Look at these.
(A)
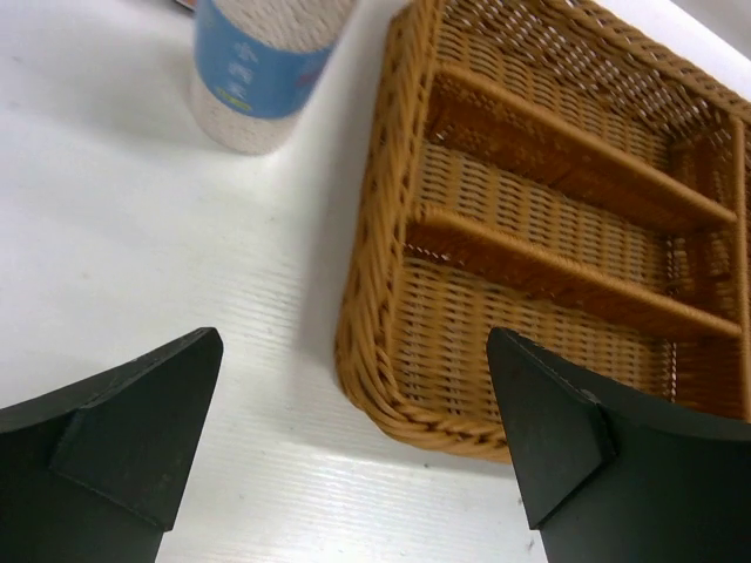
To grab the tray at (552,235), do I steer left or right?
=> Right
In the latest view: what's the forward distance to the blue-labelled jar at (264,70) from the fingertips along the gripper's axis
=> Roughly 4.1 in
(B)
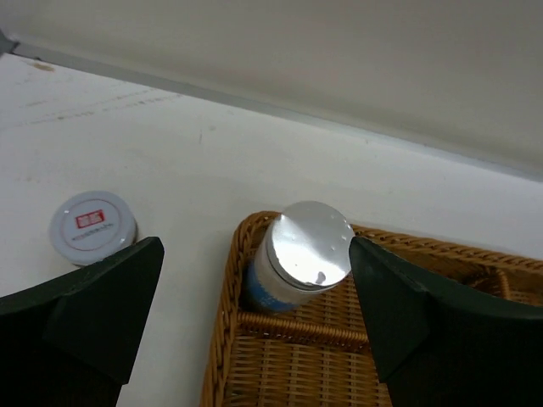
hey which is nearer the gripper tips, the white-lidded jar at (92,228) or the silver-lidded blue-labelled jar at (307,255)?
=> The silver-lidded blue-labelled jar
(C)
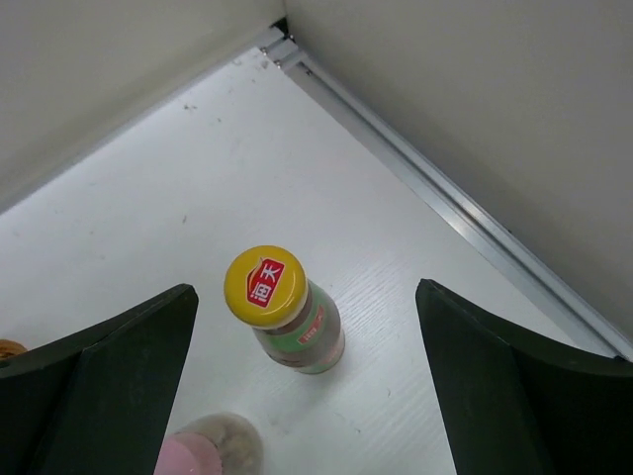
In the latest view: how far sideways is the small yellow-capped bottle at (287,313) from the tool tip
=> Left: 0.3 in
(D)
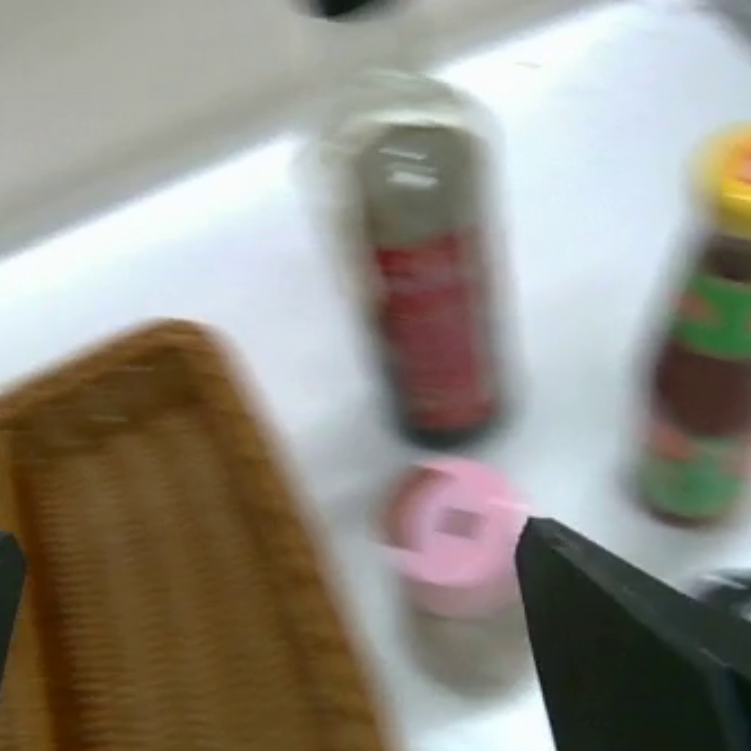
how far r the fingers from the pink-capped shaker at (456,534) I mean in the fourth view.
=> Roughly 5.9 in
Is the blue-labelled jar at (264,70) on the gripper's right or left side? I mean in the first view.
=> Left
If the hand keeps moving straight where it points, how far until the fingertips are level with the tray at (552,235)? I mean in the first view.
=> Roughly 5.9 in
